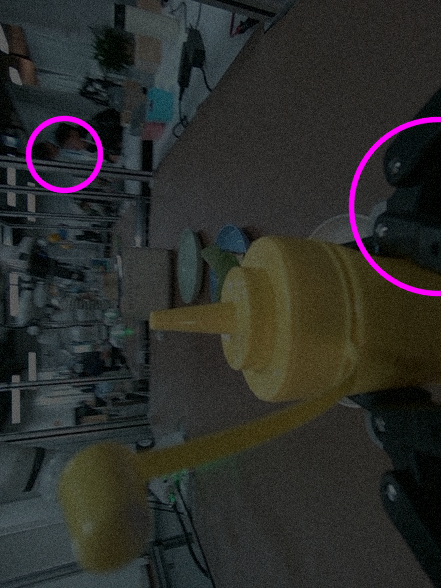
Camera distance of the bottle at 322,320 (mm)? roughly 95 millimeters
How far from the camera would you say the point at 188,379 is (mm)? roughly 1039 millimeters
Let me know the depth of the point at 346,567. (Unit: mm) roughly 397 millimeters
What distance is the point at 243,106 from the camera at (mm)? roughly 664 millimeters
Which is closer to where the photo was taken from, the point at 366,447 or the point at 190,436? the point at 366,447
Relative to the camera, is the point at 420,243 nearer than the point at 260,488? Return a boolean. true
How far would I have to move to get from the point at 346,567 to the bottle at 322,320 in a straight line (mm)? roughly 443 millimeters
